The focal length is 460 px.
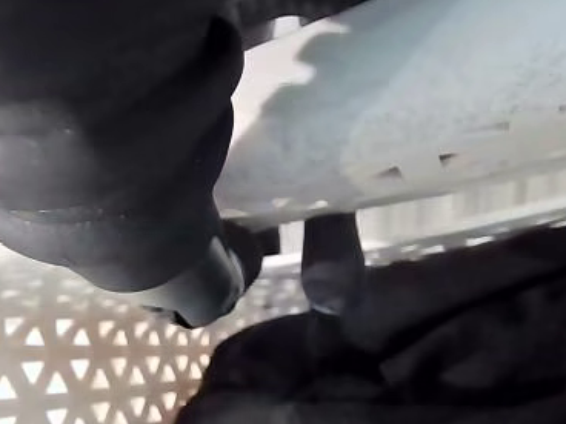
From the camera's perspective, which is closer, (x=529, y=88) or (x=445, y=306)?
(x=529, y=88)

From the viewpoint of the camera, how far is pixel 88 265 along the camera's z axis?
68mm

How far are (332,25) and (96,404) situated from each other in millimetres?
156

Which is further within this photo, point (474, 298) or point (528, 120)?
point (474, 298)

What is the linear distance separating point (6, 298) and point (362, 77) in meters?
0.12

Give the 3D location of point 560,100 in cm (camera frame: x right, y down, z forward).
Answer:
(4.6, -1.8, 7.7)

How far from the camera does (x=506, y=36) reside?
0.242ft

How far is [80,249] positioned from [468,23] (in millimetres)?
69

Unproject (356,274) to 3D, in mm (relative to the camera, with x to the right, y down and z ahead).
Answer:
(16, 14, 103)

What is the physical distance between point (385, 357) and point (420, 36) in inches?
5.43

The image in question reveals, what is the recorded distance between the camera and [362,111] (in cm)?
8.3

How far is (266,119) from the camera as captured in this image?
88 millimetres

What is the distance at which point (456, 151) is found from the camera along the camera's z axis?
0.284 ft

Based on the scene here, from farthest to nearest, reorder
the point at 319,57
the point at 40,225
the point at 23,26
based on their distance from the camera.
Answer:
the point at 319,57 → the point at 40,225 → the point at 23,26

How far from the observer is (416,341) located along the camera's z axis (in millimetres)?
184

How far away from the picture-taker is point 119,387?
17.9 cm

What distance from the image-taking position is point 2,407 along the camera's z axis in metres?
0.14

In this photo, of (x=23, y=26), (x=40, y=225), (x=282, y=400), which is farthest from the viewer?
(x=282, y=400)

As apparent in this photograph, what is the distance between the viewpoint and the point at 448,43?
0.251 ft

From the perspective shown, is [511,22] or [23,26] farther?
[511,22]

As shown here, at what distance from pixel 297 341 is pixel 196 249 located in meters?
0.14

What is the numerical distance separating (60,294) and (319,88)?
113mm

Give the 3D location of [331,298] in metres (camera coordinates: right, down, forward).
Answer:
(0.010, 0.019, 0.101)
